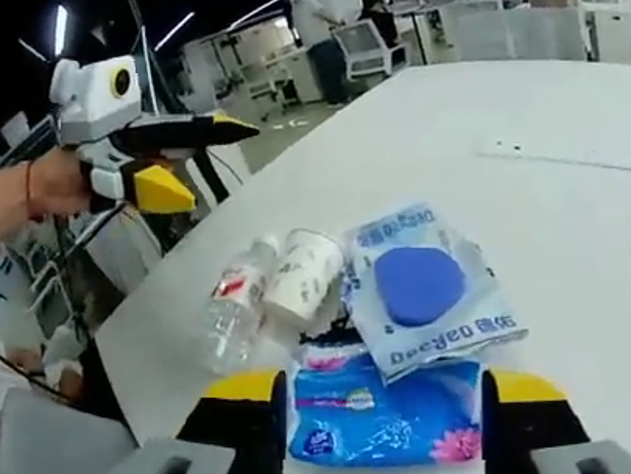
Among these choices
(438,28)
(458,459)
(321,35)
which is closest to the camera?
(458,459)

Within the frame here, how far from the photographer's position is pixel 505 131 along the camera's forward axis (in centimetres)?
45.1

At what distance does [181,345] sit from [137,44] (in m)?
0.548

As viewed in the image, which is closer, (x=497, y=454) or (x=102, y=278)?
(x=497, y=454)

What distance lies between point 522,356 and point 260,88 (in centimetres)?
482.3

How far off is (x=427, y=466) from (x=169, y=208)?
23.7 cm

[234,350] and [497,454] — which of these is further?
[234,350]

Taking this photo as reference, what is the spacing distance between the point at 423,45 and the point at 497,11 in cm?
279.4

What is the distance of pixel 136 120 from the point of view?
0.862 feet

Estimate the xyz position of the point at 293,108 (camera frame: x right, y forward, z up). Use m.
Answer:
(-0.354, 4.407, 1.800)

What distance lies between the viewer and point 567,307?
0.208 metres

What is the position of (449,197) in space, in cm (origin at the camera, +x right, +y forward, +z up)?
(16.6, 38.4, 5.0)

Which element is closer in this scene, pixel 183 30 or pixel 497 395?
pixel 497 395

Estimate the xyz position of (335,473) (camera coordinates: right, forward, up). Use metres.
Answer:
(0.006, 0.197, -0.174)

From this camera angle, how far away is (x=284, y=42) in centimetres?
474.8

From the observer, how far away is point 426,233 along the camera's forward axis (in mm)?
330

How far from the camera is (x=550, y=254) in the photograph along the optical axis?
0.253 metres

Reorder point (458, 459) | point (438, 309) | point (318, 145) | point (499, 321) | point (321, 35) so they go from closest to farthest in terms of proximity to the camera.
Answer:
point (458, 459) → point (499, 321) → point (438, 309) → point (318, 145) → point (321, 35)

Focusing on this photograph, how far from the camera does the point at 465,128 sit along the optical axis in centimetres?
51.1

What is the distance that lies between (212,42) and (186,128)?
19.161ft

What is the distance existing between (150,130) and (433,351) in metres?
0.295

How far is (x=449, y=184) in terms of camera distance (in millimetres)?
403

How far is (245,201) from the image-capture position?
615 mm
